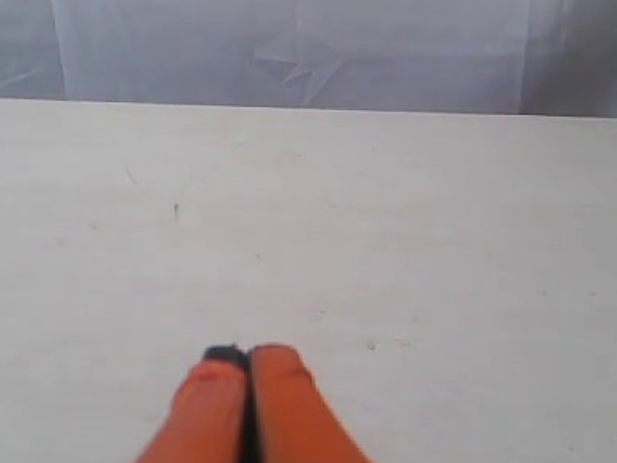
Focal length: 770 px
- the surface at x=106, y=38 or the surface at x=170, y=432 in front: The surface at x=170, y=432.
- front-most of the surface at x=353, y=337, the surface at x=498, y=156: The surface at x=353, y=337.
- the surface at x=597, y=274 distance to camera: 493 millimetres.
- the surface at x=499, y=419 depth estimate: 385 millimetres.
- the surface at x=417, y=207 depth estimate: 555 millimetres.
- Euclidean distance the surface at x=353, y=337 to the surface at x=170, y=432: 344 millimetres.
